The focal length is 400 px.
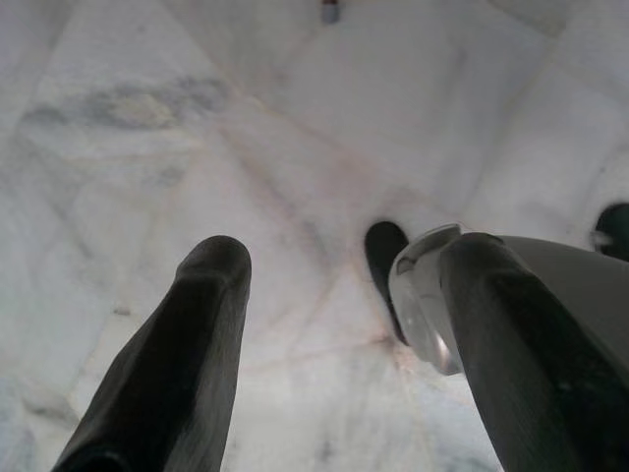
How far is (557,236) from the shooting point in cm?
58.0

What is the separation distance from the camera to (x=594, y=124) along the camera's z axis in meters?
0.566

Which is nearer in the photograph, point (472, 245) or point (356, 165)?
point (472, 245)

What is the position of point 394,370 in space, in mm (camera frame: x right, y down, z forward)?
(118, 208, 610)

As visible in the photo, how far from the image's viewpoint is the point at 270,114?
2.006ft

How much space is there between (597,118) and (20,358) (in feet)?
3.283

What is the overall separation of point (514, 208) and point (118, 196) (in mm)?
620

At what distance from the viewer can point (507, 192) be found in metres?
0.583

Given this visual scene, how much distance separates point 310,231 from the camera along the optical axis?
617 mm

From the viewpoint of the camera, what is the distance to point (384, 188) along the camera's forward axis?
60.0 centimetres

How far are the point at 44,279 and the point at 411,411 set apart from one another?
64.3cm

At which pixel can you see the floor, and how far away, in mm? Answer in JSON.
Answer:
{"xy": [197, 118], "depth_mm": 626}

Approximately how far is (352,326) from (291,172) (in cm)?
25.6

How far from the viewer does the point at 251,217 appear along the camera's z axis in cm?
62.6

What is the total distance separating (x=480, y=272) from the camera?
0.277 feet

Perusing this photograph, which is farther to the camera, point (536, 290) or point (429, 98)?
point (429, 98)

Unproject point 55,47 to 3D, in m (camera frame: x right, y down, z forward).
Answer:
(-0.432, -0.309, 0.653)
